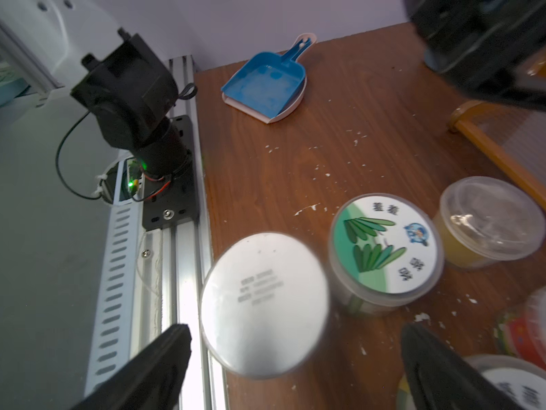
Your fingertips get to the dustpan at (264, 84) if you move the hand 1.8 in to the left, 3.4 in up and 16.6 in forward.
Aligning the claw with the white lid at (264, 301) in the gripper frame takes 0.6 in to the left and 1.1 in down.
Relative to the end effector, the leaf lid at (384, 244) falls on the right.
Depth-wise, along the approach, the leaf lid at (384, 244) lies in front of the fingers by 3.4 in.
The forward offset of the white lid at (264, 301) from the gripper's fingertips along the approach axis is 1.7 in.
